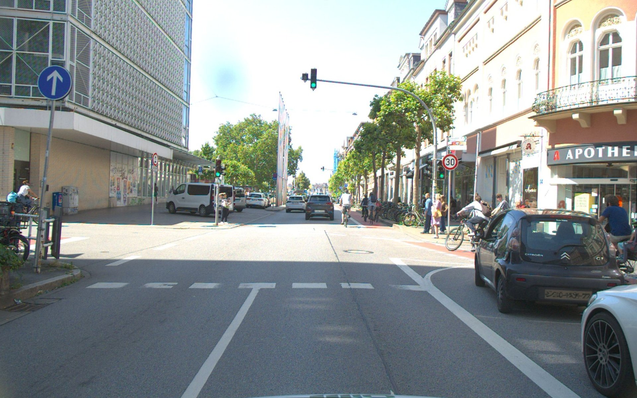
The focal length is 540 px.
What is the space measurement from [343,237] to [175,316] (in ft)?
40.9

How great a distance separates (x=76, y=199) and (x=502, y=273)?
27.1 meters

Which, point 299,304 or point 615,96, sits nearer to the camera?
point 299,304

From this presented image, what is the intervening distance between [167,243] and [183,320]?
9992 millimetres

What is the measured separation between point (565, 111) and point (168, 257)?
16840mm

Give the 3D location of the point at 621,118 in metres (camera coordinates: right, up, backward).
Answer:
(11.42, 2.83, -20.51)

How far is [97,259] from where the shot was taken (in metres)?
12.4

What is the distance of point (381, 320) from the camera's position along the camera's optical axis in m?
6.67

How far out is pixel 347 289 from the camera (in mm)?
8835

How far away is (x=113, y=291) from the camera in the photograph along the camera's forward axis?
8.53 metres

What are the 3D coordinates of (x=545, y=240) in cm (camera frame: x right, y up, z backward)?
(294, -56, -710)

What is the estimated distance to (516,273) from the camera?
7245 mm

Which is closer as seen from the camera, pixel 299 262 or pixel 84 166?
pixel 299 262

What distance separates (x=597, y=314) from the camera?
462cm

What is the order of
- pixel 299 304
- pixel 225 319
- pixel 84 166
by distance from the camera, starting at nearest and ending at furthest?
1. pixel 225 319
2. pixel 299 304
3. pixel 84 166

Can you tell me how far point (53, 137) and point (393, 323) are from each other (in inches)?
1024

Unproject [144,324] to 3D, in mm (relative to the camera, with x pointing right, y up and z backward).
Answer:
(-2179, -1492, -6515)

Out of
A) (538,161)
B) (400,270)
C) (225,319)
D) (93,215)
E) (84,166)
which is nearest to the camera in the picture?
(225,319)

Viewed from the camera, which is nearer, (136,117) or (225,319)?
(225,319)

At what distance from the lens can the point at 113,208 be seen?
3578 cm

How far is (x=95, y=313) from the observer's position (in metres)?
7.09

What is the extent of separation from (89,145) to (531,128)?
24781 mm

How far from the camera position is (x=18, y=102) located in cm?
2679
